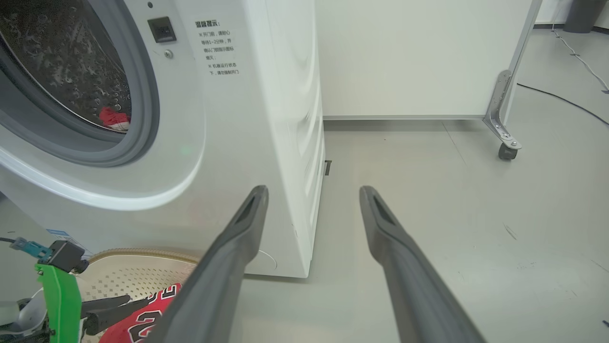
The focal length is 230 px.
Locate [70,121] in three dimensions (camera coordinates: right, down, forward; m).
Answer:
(-0.403, -0.111, 0.390)

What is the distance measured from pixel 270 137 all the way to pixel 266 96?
0.045 metres

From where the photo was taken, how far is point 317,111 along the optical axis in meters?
0.647

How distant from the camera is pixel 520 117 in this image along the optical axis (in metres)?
0.922

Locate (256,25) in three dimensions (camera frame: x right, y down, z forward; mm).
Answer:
(-42, -141, 205)

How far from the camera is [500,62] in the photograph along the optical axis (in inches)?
27.10

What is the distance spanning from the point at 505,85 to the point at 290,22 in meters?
0.775

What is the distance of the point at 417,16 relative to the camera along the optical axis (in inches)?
25.51

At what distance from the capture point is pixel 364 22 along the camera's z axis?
678 mm

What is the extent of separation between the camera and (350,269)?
1.699ft

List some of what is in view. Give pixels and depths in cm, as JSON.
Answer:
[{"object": "washing machine", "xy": [266, 118], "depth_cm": 25.4}]

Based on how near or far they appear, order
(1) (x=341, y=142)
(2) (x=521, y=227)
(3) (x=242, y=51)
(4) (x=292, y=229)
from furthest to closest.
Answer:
(1) (x=341, y=142), (2) (x=521, y=227), (4) (x=292, y=229), (3) (x=242, y=51)

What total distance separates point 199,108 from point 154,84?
2.09 inches

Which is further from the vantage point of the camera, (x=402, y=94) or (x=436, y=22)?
(x=402, y=94)

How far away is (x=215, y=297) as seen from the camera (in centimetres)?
6.4

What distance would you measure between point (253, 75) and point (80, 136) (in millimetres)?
353

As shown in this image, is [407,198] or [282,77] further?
[407,198]

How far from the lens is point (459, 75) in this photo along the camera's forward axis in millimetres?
734
